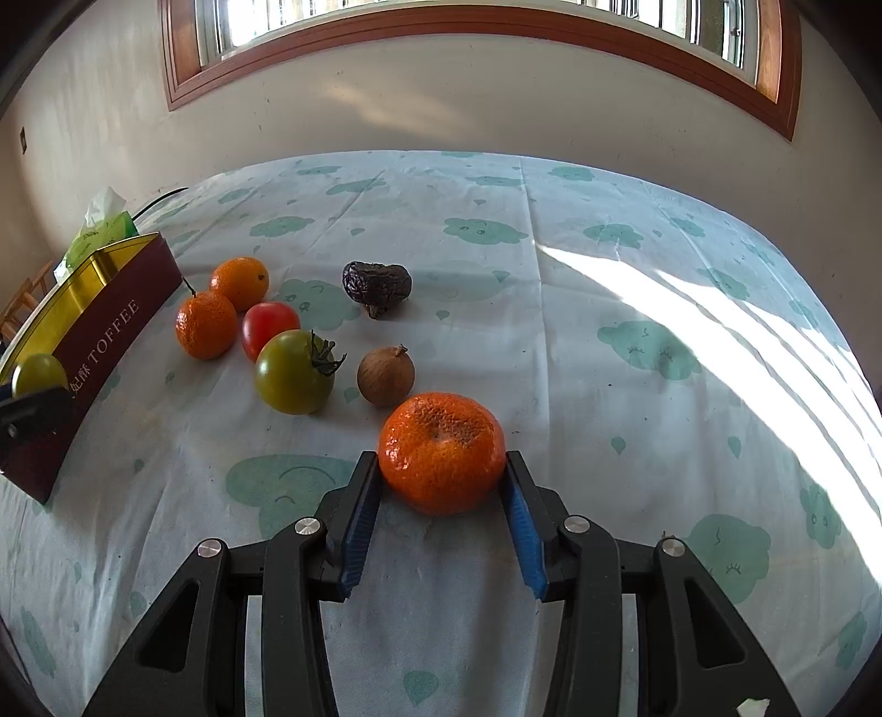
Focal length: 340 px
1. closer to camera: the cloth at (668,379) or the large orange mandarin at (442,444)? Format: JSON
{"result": "large orange mandarin"}
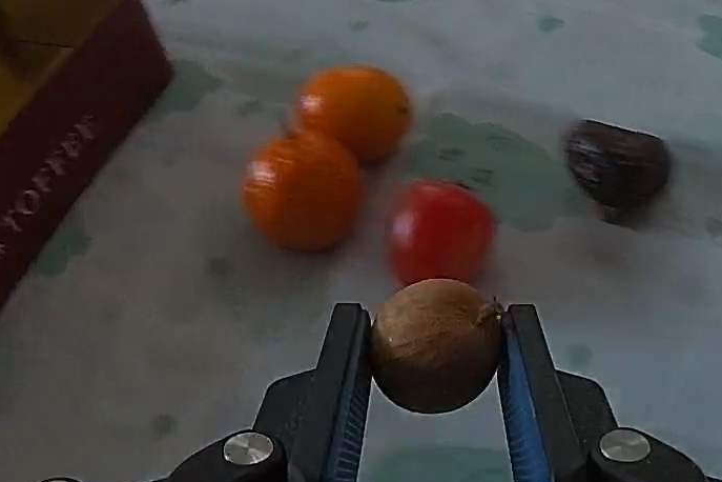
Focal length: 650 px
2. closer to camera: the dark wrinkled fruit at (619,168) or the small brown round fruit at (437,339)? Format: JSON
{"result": "small brown round fruit"}
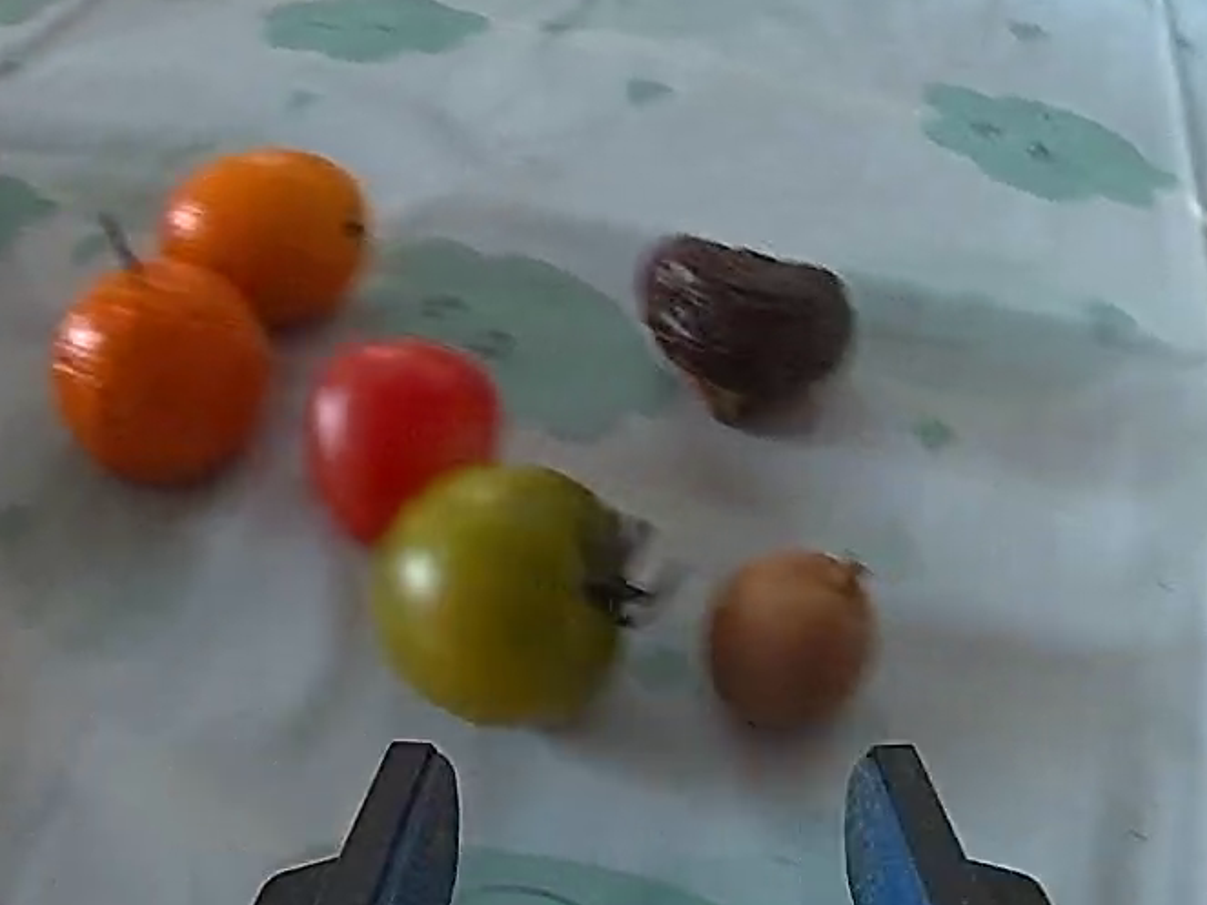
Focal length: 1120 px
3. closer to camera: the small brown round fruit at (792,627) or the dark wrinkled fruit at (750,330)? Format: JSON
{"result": "small brown round fruit"}
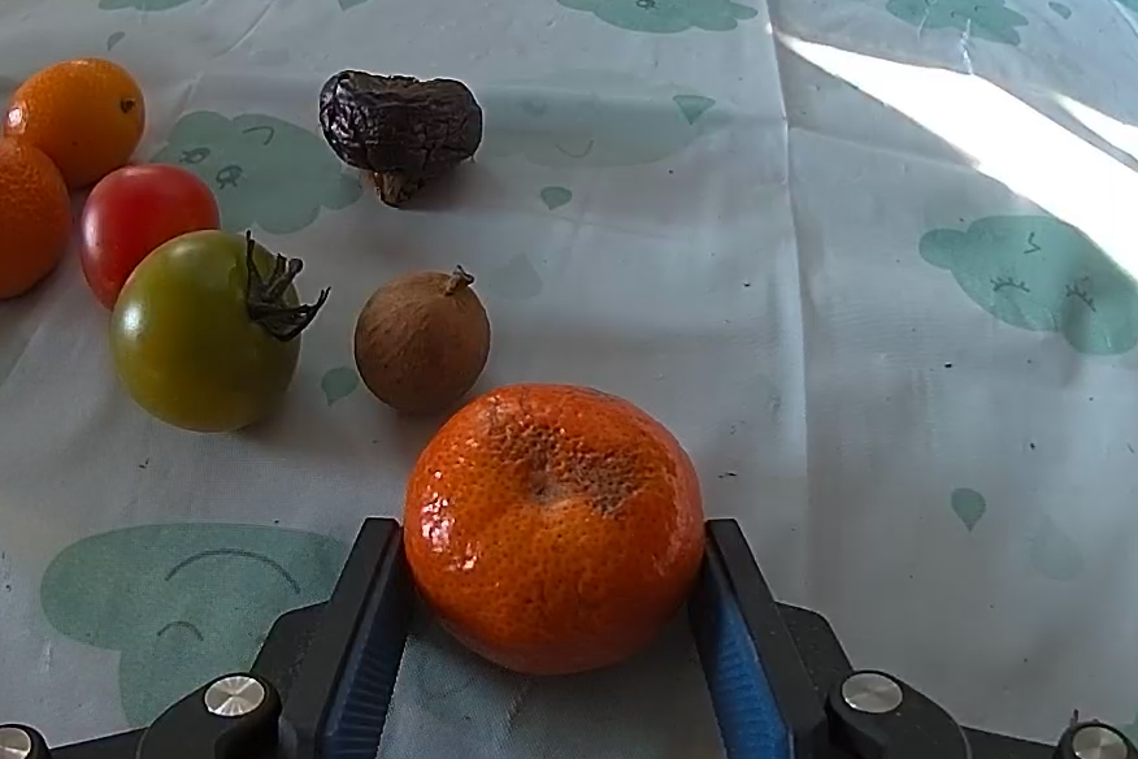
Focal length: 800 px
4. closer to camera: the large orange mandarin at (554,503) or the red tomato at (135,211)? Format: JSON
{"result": "large orange mandarin"}
